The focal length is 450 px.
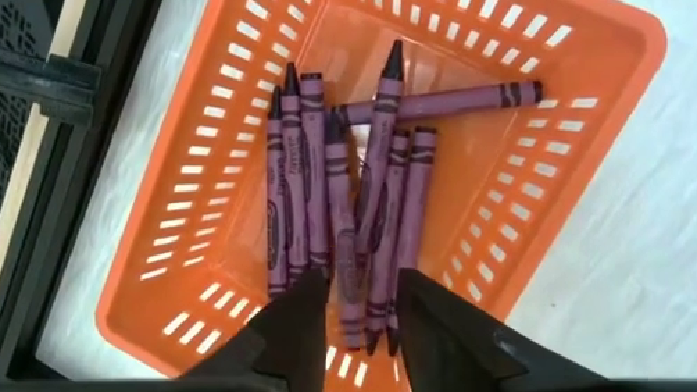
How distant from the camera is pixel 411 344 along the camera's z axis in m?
0.092

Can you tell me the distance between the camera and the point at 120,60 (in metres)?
0.184

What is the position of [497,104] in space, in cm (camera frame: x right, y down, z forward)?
(5.3, -3.2, 16.5)

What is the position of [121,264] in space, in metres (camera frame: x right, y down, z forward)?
(-0.075, 0.023, 0.143)

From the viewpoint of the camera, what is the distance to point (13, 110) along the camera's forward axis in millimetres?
456

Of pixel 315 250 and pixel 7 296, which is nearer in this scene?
pixel 315 250

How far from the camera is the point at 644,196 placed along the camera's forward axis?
6.77 inches

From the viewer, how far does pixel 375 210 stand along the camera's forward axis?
17.3 cm

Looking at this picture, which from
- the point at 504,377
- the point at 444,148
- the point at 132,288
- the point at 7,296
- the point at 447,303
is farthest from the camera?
the point at 7,296

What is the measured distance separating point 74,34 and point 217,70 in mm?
86

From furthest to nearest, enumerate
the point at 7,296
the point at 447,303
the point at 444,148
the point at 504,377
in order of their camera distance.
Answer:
the point at 7,296 → the point at 444,148 → the point at 447,303 → the point at 504,377

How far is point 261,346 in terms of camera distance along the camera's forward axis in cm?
6.7

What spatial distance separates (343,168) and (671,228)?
0.123m

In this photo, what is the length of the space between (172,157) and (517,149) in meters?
0.120

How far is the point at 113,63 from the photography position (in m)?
0.181

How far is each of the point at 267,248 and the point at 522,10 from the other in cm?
13.0

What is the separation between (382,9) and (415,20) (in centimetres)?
1.3

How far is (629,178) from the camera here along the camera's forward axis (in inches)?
6.78

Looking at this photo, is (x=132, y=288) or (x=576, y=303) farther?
(x=576, y=303)

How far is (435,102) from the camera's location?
0.167 metres

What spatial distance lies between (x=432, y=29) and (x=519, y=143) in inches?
2.02

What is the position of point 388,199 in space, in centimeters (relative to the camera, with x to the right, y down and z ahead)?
(1.5, 0.1, 17.3)

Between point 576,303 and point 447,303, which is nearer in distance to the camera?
point 447,303
